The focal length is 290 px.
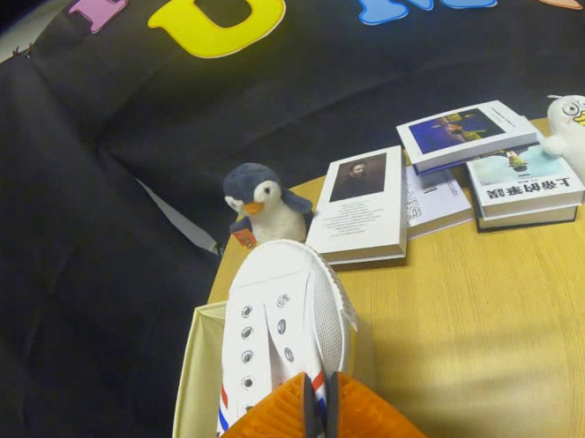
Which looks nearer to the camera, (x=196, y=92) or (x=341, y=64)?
(x=341, y=64)

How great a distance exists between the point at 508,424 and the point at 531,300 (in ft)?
0.617

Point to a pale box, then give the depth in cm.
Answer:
[197, 371], 31.2 cm

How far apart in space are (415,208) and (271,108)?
19.63 inches

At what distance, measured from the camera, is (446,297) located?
352 millimetres

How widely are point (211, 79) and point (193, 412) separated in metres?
0.832

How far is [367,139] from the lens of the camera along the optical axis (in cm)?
75.1

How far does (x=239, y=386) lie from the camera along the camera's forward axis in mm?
134

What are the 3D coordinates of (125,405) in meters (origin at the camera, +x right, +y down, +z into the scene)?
(-0.547, 0.619, 0.599)

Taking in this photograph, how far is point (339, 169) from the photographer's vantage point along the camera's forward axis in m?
0.617

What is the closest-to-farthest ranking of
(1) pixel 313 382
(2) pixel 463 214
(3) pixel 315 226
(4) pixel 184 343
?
(1) pixel 313 382 → (2) pixel 463 214 → (3) pixel 315 226 → (4) pixel 184 343

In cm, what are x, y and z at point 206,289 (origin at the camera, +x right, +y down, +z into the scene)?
(-33.5, 30.0, 105.2)

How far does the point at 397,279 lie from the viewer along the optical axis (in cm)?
42.0

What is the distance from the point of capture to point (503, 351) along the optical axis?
24.9cm

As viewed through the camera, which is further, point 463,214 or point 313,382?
point 463,214

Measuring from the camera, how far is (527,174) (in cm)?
32.7

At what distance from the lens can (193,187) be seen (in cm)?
98.9

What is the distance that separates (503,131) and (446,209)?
19.9 centimetres
